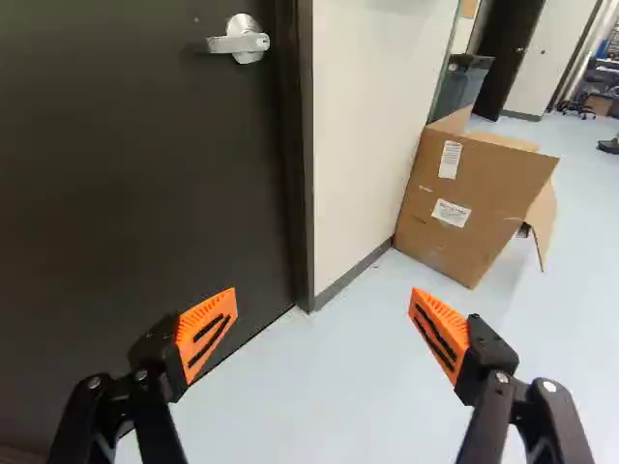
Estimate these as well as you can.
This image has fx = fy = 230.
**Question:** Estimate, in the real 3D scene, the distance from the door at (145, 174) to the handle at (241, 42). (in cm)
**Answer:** 32.5

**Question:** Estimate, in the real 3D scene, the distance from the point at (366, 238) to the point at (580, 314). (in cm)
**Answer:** 111.5

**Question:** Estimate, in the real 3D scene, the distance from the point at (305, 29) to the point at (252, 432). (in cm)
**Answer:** 112.2

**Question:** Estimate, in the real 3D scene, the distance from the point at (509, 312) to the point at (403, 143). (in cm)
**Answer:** 94.8

